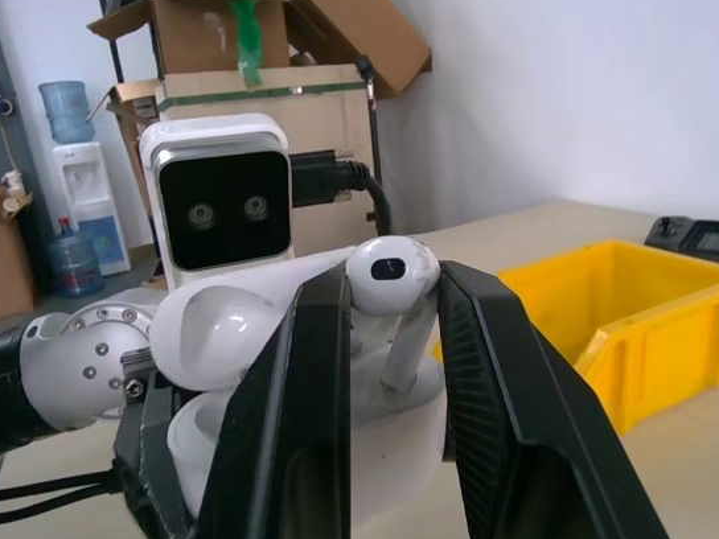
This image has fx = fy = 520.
[request] please estimate depth for the spot at pixel <102, 356>
Report lengths in centimeters.
[reply] Depth: 23.2 cm.
[request] Not the pixel distance, the real one: how far is the open case at <385, 469> from the spot at pixel <42, 399> (centimeters)?
[reply] Best guess: 19.3 cm.
[request] Tell me: the spot at pixel <94, 484> or the spot at pixel <165, 321>, which is nearer the camera?
[reply] The spot at pixel <165, 321> is the nearer one.
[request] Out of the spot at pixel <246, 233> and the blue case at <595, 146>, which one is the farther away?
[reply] This photo doesn't show any blue case.
